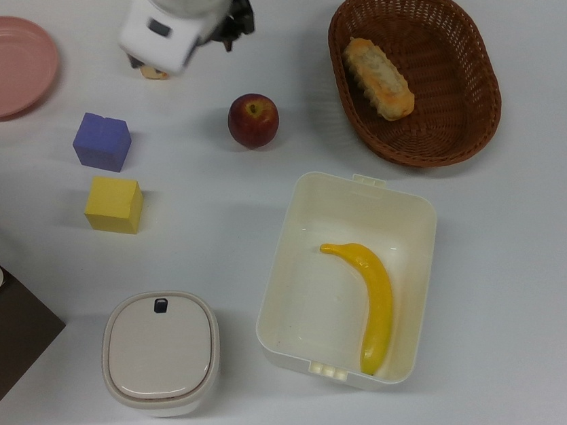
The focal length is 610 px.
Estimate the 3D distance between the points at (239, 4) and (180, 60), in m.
0.148
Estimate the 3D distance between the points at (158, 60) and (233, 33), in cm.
18.1
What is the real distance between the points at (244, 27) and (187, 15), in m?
0.164
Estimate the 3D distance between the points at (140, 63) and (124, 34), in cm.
14.6
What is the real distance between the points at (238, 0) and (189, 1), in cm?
15.3
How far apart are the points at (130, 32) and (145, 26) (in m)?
0.015
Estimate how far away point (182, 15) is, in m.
0.547
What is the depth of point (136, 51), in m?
0.556
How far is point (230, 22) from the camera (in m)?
0.718
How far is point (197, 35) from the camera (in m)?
0.566
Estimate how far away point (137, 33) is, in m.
0.553
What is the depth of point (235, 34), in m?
0.716
